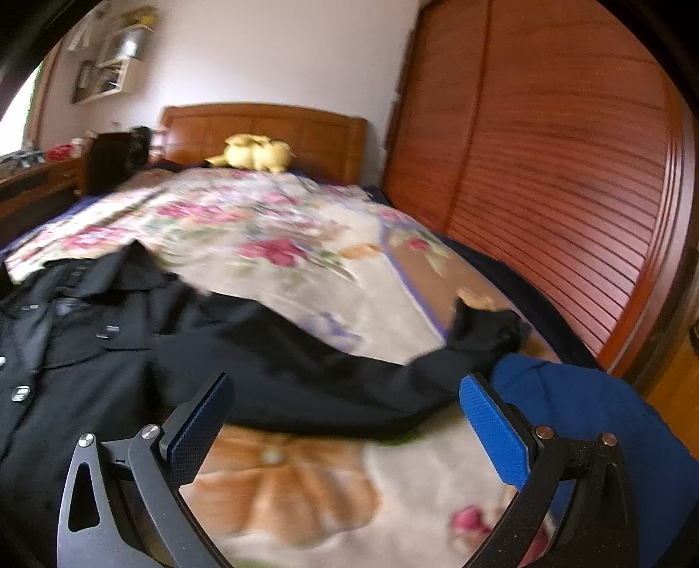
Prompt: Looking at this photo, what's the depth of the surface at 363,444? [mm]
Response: ~174 mm

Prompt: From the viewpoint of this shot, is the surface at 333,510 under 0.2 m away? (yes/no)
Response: yes

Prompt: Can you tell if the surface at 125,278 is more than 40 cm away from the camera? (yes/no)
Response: no

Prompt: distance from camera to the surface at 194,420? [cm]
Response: ~6.9 cm

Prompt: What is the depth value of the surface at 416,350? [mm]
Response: ~277 mm

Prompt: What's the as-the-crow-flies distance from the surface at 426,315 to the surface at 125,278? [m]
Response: ~0.369 m

